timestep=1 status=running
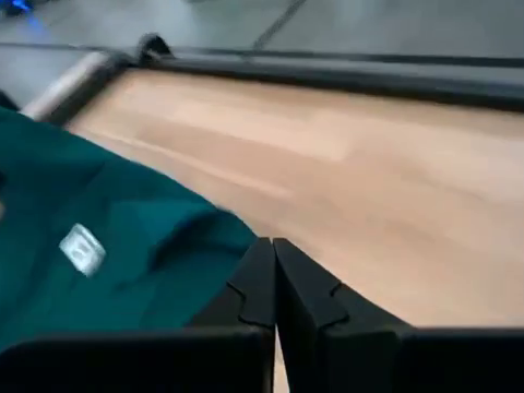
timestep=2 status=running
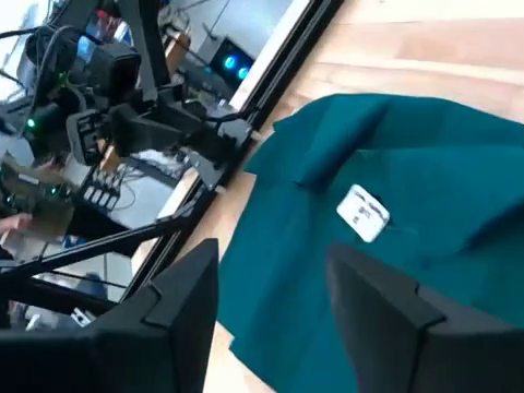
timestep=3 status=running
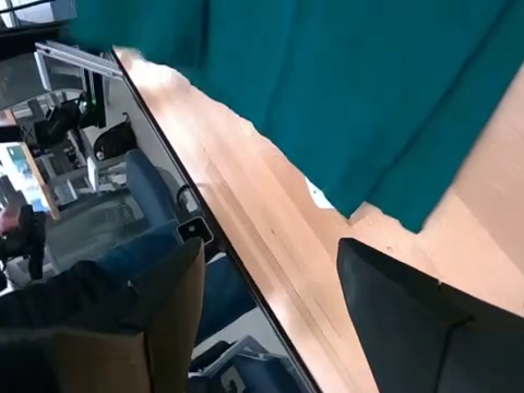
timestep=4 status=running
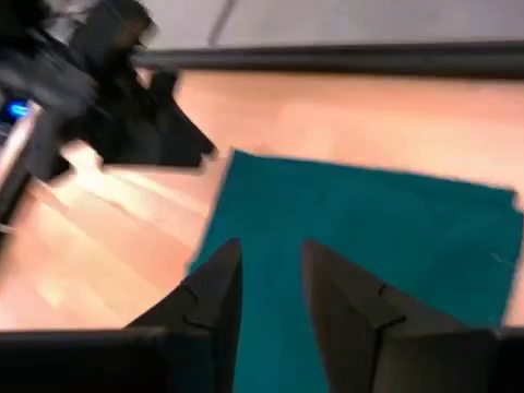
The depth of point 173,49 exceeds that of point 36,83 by 0.22 metres.
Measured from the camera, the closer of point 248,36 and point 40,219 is point 248,36.
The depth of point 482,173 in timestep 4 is 0.23 metres.
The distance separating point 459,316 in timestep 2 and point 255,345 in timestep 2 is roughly 0.35 metres.
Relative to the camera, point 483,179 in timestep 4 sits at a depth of 0.23 metres.
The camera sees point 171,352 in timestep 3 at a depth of 0.07 metres.
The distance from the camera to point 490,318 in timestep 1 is 0.23 metres.
